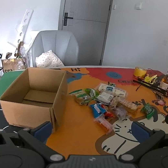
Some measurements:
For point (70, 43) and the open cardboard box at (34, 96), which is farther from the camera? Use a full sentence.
Checking point (70, 43) against the open cardboard box at (34, 96), the farther from the camera turns out to be point (70, 43).
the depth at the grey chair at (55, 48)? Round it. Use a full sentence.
The grey chair at (55, 48) lies at roughly 1.2 m from the camera.
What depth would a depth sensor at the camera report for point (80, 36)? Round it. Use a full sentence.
The image puts point (80, 36) at a depth of 2.1 m.
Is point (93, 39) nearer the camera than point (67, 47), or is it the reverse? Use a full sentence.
The nearer to the camera, of point (93, 39) and point (67, 47), is point (67, 47).
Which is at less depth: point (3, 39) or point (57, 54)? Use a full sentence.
Between point (3, 39) and point (57, 54), the one more in the foreground is point (57, 54).
